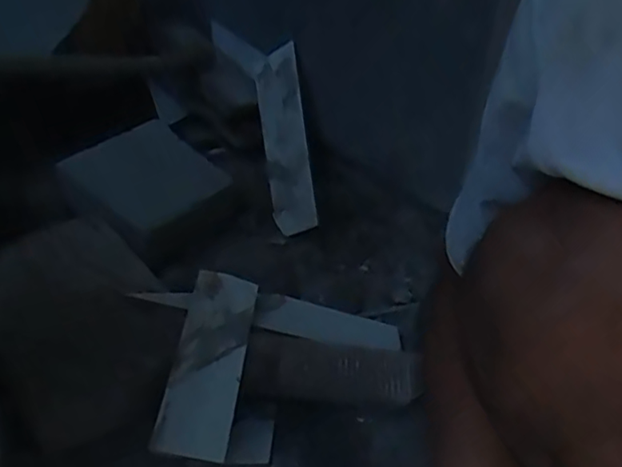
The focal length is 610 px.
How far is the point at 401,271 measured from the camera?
0.889 metres

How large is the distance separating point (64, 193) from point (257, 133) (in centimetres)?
33.9

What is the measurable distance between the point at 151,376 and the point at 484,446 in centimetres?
39.2

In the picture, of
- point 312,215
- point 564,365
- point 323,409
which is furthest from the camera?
point 312,215

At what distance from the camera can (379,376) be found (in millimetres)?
710

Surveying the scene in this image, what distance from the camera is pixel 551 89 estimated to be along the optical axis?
26.4 centimetres

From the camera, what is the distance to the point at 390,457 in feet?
2.161

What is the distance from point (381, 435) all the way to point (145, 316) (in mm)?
298

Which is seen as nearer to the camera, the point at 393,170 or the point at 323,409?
the point at 323,409

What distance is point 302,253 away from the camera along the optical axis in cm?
91.7

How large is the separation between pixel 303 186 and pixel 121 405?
414 mm

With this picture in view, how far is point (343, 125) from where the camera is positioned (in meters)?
0.893

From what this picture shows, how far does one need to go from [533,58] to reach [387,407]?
50.5 cm

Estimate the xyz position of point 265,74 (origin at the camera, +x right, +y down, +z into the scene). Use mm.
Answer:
(-73, -256, 987)

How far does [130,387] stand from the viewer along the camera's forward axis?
2.197 ft

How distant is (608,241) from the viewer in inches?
9.77

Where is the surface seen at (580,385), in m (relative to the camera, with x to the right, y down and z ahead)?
(0.116, 0.065, 0.264)

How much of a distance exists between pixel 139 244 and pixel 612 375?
0.691m

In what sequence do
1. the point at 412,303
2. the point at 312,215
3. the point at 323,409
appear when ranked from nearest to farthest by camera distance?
the point at 323,409, the point at 412,303, the point at 312,215

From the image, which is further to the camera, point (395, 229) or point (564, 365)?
point (395, 229)

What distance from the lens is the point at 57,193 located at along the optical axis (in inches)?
39.92

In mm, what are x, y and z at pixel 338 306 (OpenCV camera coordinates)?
(38, 100, 835)
